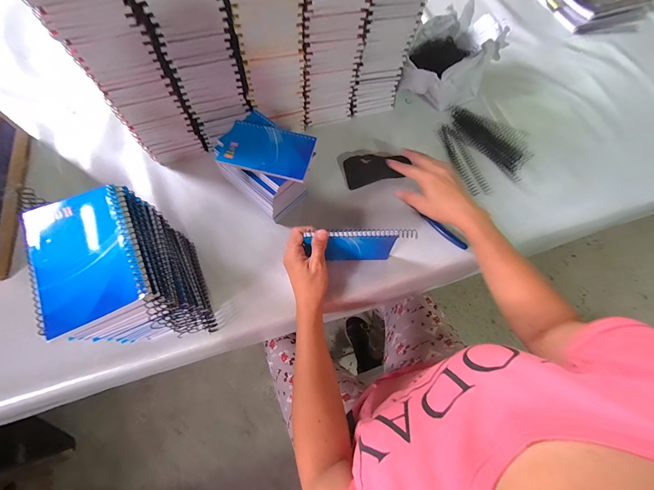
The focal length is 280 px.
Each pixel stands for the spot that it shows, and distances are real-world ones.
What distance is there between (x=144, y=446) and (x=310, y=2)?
1.335 meters

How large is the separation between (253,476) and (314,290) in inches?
37.80

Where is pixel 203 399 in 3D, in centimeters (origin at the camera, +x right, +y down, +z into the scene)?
(-45.8, 57.3, 105.1)

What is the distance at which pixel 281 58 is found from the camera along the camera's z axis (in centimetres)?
41.1

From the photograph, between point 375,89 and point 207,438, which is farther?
point 207,438

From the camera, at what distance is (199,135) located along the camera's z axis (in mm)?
485

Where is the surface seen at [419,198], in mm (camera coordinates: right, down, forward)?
(138, -70, 426)

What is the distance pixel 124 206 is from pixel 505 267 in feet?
1.483

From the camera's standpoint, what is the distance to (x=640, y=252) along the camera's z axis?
4.422ft

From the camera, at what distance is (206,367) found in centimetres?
108.8

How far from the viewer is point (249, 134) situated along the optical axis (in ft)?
1.413

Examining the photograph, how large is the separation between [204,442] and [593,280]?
174.9 cm

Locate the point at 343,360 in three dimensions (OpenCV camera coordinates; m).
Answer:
(0.067, 0.467, 1.146)

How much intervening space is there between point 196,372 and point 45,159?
869mm

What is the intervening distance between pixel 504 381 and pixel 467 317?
3.537ft

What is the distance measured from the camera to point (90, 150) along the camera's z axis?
524 mm

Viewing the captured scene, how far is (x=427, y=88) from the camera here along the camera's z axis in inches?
20.62

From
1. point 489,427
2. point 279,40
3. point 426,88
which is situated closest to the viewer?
point 489,427

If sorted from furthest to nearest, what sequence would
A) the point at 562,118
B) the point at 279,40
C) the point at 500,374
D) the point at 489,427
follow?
1. the point at 562,118
2. the point at 279,40
3. the point at 500,374
4. the point at 489,427

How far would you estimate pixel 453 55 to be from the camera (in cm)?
60.8

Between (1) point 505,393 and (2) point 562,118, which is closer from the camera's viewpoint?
(1) point 505,393

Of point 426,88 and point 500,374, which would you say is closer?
point 500,374

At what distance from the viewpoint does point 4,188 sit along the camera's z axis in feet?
1.456
